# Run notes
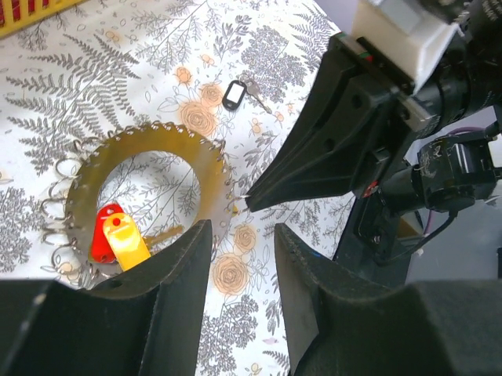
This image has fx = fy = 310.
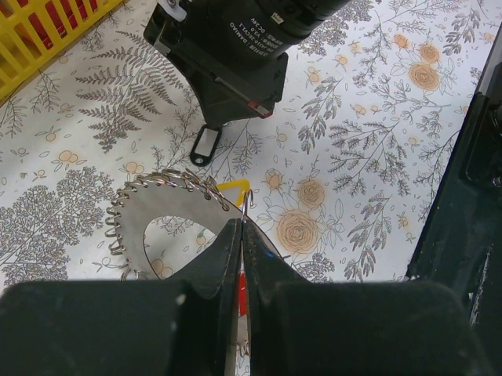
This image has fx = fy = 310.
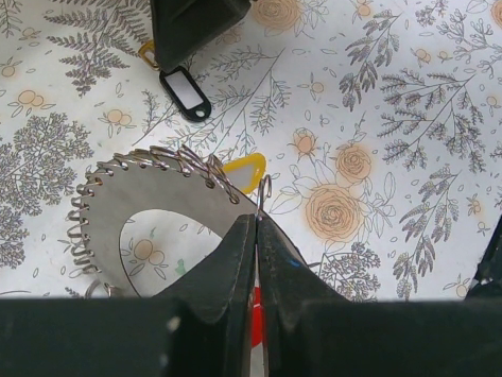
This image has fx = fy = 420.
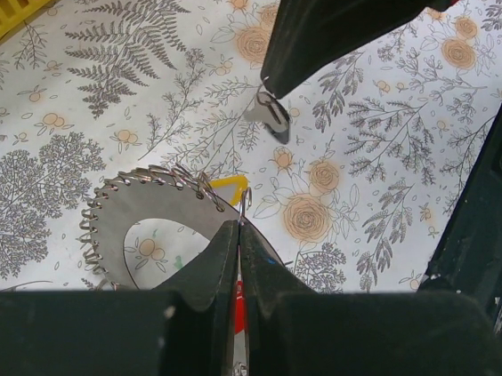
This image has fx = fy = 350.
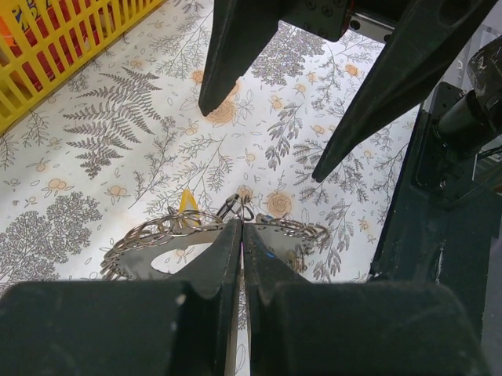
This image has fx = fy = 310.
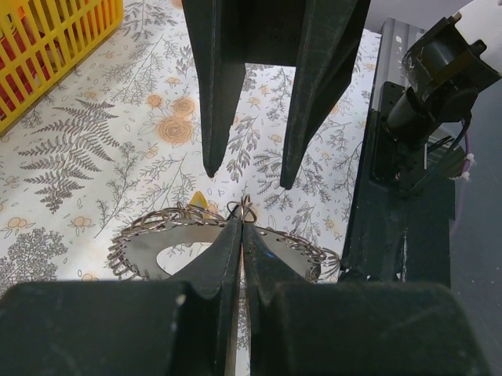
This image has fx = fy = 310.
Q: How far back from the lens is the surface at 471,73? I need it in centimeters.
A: 30.7 cm.
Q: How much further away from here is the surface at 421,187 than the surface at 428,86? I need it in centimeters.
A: 5.6 cm.
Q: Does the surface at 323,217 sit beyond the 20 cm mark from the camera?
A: Yes.
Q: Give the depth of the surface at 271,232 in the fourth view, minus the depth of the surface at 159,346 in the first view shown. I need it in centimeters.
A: 21.8 cm.
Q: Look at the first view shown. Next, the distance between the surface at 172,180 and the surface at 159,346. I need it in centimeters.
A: 25.5 cm.
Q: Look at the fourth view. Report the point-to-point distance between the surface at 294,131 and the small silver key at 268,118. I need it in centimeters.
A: 12.8 cm.
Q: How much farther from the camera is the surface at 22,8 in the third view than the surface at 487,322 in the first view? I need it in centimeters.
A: 27.0 cm.
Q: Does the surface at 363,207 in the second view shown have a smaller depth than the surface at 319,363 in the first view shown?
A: No.
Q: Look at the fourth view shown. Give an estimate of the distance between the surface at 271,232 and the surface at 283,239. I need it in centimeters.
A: 1.1 cm.
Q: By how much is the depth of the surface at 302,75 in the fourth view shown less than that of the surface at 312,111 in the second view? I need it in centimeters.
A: 16.2 cm.
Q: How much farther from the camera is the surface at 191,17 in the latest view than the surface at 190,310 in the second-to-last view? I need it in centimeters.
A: 8.8 cm.
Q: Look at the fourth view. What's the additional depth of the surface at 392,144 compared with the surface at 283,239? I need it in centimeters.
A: 4.6 cm.
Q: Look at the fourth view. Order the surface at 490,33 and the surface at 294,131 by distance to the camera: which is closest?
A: The surface at 294,131.
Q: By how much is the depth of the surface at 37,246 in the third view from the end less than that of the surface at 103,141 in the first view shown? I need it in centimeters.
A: 3.8 cm.
